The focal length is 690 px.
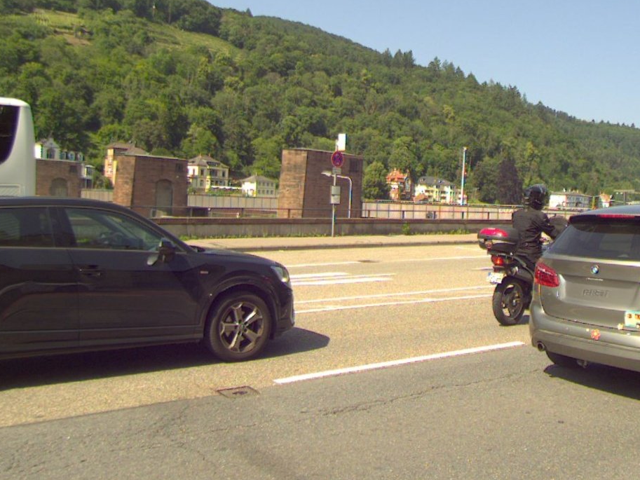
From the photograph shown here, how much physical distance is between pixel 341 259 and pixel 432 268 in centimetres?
319

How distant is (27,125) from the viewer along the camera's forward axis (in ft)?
46.8

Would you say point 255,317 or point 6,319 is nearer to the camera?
point 6,319

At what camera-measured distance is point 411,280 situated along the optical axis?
13.2m

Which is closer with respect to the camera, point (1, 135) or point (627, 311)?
point (627, 311)

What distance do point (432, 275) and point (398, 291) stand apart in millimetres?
3115

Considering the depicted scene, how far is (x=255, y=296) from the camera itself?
691 centimetres

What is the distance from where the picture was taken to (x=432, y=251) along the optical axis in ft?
73.1

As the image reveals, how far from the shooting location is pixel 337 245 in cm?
2269

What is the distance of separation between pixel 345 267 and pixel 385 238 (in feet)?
28.3

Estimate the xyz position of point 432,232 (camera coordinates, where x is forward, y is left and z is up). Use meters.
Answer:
(27.97, -4.63, 0.30)

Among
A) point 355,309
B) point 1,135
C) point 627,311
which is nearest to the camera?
point 627,311

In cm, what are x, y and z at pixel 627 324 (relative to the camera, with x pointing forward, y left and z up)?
(528, -238, -62)

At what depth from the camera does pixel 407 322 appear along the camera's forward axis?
8.62 metres

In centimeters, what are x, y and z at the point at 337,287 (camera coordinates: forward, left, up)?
(1200, -32, -78)

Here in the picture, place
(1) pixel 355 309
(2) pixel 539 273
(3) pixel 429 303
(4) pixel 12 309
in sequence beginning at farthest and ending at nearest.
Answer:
(3) pixel 429 303, (1) pixel 355 309, (2) pixel 539 273, (4) pixel 12 309

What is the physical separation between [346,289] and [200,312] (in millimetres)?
5362

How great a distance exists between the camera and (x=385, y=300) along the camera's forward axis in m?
10.5

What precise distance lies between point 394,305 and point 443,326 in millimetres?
1805

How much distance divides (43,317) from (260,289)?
2.09 metres

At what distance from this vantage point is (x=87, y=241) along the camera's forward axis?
7.28 metres

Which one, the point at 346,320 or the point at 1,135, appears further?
the point at 1,135

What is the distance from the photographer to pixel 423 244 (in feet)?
79.6
